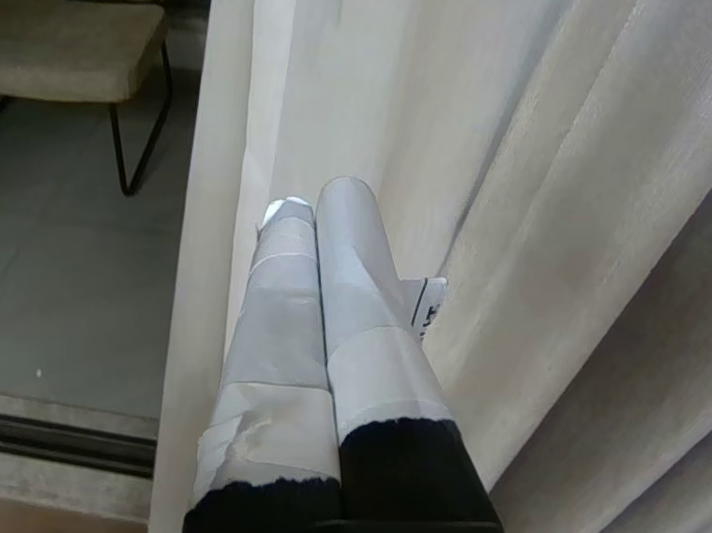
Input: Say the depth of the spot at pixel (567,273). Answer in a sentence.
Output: I'd estimate 13.4 in.
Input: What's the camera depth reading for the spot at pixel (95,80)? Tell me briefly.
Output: Depth: 55.4 in.
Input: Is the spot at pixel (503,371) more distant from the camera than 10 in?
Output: Yes.
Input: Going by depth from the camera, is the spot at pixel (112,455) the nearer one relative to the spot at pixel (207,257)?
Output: No.
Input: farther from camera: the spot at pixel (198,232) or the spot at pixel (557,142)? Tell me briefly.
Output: The spot at pixel (198,232).
